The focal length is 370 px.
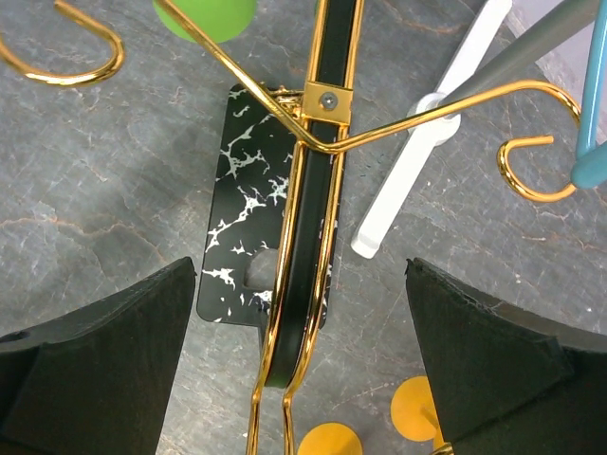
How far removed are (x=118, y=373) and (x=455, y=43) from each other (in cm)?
52.6

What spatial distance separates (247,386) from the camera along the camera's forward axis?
40.7 cm

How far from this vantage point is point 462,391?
0.099 metres

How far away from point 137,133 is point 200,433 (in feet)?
1.102

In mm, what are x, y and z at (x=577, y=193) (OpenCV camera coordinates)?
(358, -46, 479)

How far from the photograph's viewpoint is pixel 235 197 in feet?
1.319

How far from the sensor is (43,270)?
0.386 m

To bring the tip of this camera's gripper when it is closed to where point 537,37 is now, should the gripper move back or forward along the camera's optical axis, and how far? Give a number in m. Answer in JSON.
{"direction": "forward", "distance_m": 0.117}

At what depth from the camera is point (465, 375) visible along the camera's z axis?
9.7 cm

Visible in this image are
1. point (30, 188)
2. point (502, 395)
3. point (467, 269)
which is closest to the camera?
point (502, 395)

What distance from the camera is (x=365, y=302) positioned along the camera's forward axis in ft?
1.416

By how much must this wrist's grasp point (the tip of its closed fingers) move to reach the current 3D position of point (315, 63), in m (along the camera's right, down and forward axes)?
(0.007, -0.084, 0.001)

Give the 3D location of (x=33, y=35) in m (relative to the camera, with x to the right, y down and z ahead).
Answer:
(-0.294, -0.211, 0.400)

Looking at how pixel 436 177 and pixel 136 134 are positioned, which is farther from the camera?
pixel 436 177

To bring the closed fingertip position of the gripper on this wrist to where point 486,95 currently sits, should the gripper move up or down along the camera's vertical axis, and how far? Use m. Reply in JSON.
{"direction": "up", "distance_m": 0.075}

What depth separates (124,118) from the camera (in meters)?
0.407

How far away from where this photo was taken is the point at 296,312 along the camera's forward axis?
0.142 meters

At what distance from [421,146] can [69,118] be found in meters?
0.394

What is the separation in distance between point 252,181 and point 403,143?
191 mm

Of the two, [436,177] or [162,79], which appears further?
[436,177]

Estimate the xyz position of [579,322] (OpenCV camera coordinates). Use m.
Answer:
(0.353, 0.120, 0.469)

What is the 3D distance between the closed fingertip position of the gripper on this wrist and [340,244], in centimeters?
28.6

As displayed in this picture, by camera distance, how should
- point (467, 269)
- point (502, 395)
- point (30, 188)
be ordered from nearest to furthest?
point (502, 395) → point (30, 188) → point (467, 269)

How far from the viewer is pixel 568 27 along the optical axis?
0.247 m

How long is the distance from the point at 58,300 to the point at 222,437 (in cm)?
22.8

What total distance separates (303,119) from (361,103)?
327mm
